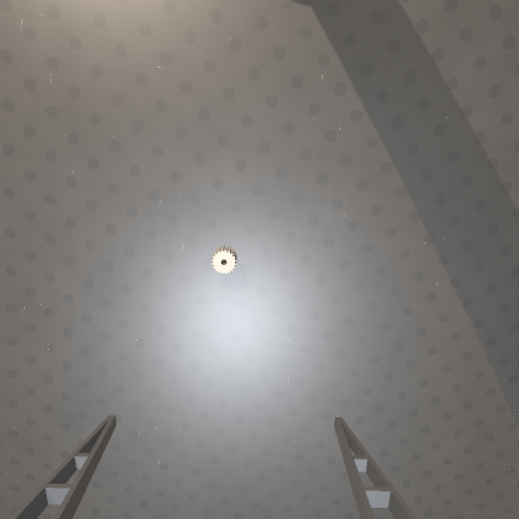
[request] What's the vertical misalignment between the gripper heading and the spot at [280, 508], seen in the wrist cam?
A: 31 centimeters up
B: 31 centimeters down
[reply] B
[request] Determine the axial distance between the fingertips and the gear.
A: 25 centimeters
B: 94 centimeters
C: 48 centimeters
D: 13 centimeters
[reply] A
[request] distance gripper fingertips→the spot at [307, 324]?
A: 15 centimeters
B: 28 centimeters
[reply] B
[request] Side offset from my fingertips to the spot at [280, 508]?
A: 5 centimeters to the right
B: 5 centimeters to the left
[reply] A
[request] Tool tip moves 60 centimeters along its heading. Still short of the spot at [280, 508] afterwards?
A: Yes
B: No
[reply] B
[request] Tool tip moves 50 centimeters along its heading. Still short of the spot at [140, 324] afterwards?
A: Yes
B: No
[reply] B
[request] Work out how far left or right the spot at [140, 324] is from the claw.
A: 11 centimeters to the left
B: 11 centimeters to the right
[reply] A
